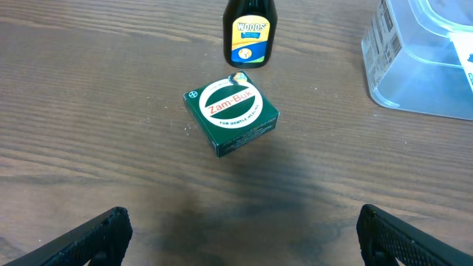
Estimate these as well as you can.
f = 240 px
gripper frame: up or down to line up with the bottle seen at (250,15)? up
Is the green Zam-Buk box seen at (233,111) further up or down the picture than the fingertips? up
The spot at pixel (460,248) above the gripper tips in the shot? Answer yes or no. no
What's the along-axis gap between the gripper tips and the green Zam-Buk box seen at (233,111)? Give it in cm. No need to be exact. 13
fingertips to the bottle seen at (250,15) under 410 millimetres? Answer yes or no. yes
